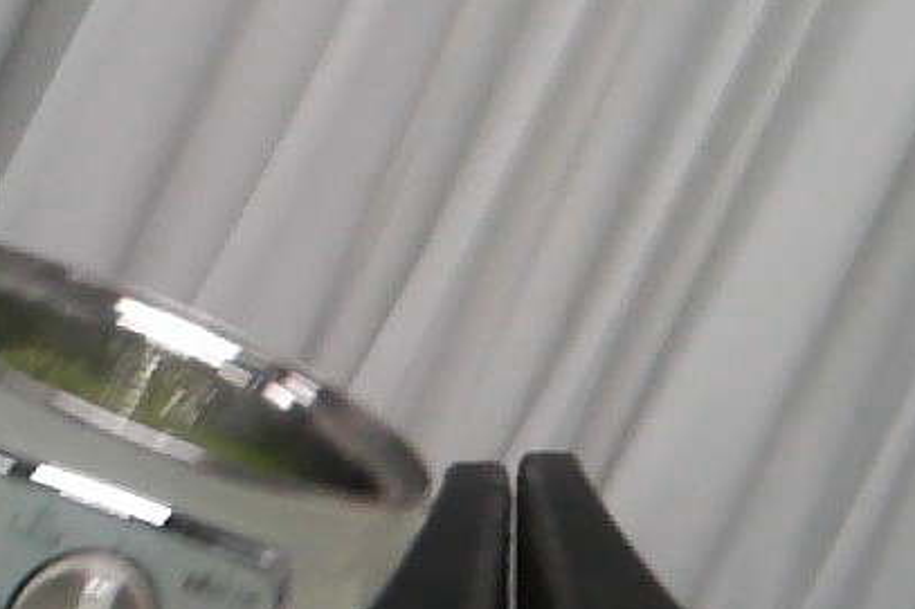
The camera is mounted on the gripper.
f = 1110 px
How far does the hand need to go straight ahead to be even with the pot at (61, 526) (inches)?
approximately 6.5 in
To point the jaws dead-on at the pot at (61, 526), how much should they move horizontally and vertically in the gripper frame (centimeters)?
left 12.2 cm / down 11.7 cm
